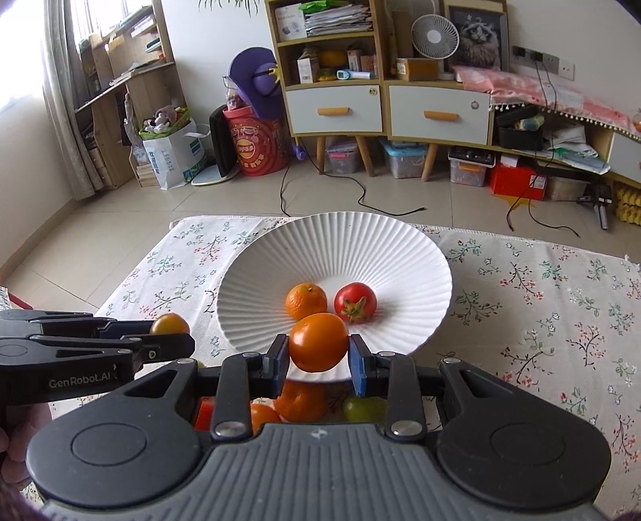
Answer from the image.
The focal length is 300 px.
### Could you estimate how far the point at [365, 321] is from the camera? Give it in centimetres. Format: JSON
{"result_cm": 24.7}

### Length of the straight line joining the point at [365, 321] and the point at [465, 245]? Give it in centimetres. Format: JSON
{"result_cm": 16.2}

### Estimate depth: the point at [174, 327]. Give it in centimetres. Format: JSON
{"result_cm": 18.4}

